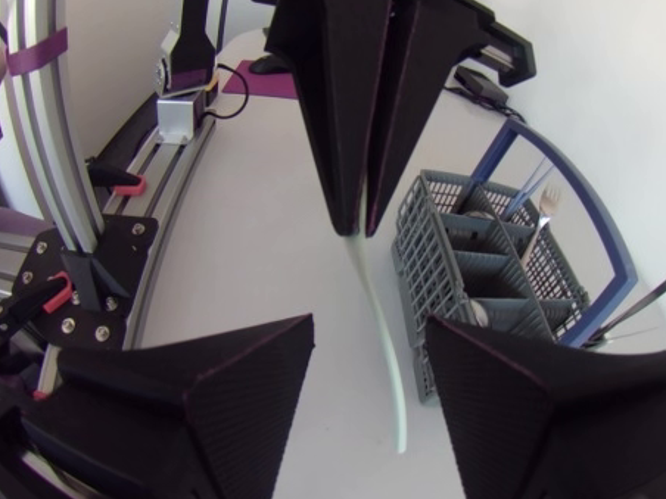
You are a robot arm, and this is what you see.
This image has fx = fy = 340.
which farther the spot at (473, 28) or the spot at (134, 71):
spot at (134, 71)
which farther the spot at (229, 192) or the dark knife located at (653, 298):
spot at (229, 192)
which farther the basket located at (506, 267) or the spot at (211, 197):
spot at (211, 197)
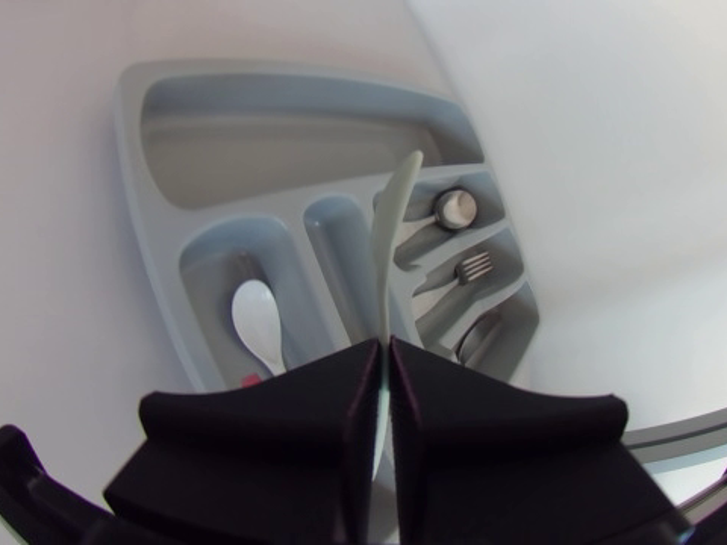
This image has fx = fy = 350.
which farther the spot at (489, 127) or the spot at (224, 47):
spot at (489, 127)
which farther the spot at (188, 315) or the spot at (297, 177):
spot at (297, 177)
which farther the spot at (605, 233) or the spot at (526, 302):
spot at (605, 233)
